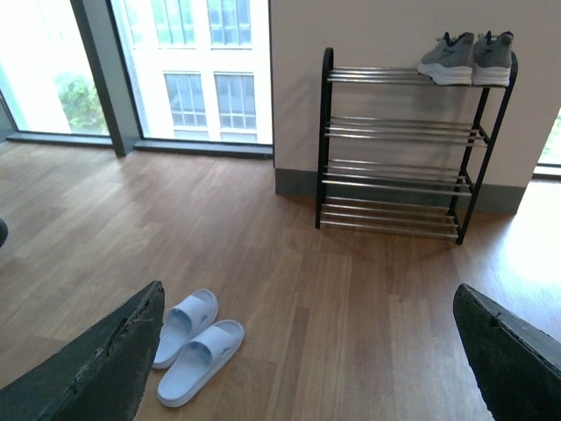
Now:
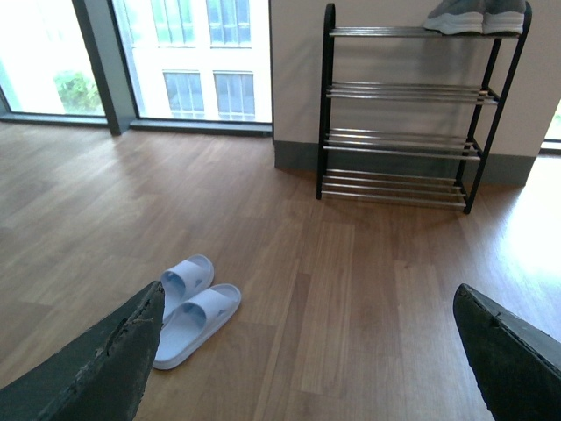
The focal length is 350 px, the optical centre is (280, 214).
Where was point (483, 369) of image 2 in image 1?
on the gripper
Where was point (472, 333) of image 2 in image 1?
on the gripper
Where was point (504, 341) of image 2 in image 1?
on the gripper
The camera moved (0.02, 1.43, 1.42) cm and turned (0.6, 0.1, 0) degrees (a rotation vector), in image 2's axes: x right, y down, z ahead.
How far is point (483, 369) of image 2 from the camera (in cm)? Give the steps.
Match in image 1: it moves with the camera, so can't triangulate
Estimated depth ≈ 8.6 cm
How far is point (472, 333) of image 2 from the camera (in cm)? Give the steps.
Match in image 1: it moves with the camera, so can't triangulate
Estimated depth ≈ 9.0 cm
